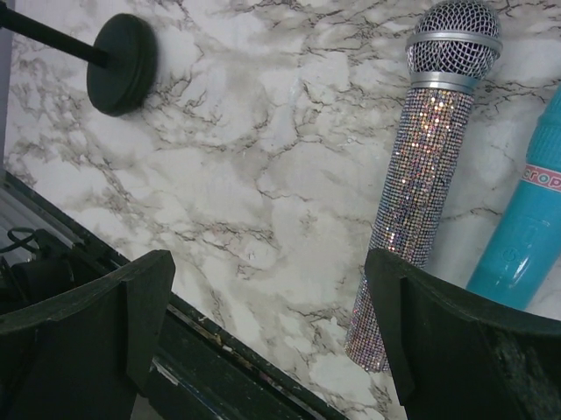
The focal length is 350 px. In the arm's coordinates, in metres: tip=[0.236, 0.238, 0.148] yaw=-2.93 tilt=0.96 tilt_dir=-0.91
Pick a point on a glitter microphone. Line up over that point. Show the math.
Glitter microphone: at (421, 202)
Where the gripper would land: (366, 230)
Offset right in the picture ~ 0.047 m
Offset up in the picture ~ 0.022 m
Picture right, in the arm's axes = (cos(yaw), sin(yaw)) = (cos(-2.93), sin(-2.93)) = (-0.978, -0.210)
Picture up, in the arm's axes = (-sin(yaw), cos(yaw)) = (0.210, -0.978)
Move = offset right * picture right + offset up * picture up = 0.047 * (-0.978, -0.210) + 0.022 * (0.210, -0.978) = (-0.041, -0.031) m
Goal = tip + move = (0.236, 0.238) + (-0.041, -0.031) = (0.195, 0.207) m
Length of the move = sqrt((-0.041)**2 + (-0.031)**2) = 0.051 m
Lined up before the move (within 0.02 m)? 0.051 >= 0.02, so no
